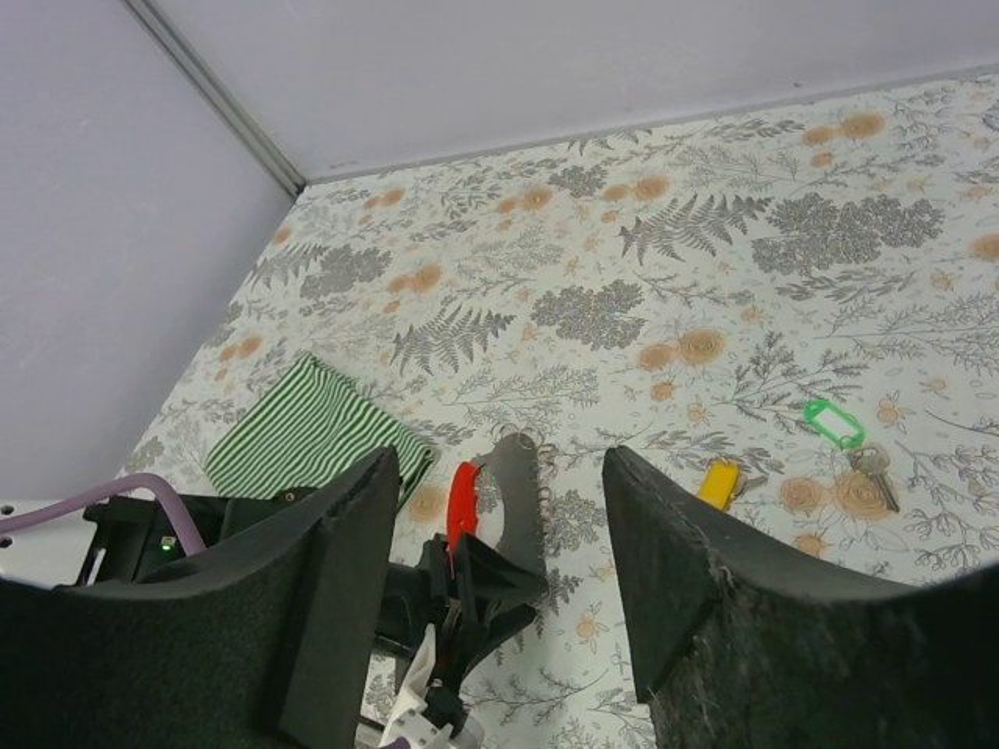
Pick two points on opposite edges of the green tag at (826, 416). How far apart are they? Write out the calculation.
Actual size ≈ 4.8 cm
Endpoints: (808, 401), (860, 444)
Apparent size = √((860 − 808)² + (444 − 401)²) = 67 px
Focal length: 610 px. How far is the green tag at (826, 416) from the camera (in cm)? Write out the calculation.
Depth = focal length × actual size / apparent size = 610 × 4.8 / 67 = 43.7 cm
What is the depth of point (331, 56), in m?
0.85
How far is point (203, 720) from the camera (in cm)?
6.1
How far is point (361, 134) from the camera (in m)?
0.97
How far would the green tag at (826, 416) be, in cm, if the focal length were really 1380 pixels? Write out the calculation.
Depth = focal length × actual size / apparent size = 1380 × 4.8 / 67 = 98.9 cm
